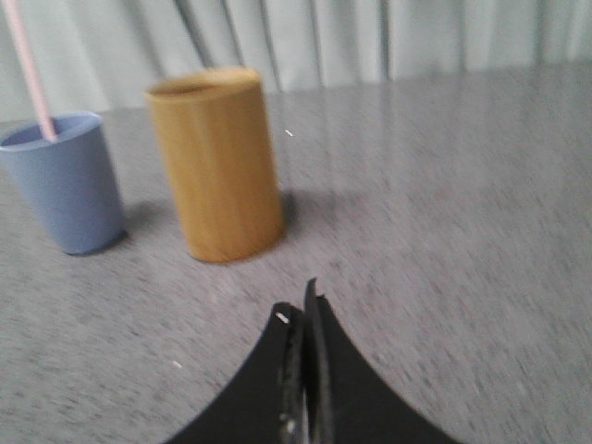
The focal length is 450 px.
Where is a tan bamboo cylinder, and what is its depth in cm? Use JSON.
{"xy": [208, 113], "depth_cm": 28.7}
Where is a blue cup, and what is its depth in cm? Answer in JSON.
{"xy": [65, 176], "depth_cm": 34.5}
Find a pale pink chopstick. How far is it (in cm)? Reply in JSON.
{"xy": [17, 18], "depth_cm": 37.9}
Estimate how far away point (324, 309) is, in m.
0.107
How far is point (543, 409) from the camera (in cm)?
20.8
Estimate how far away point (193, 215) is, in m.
0.327
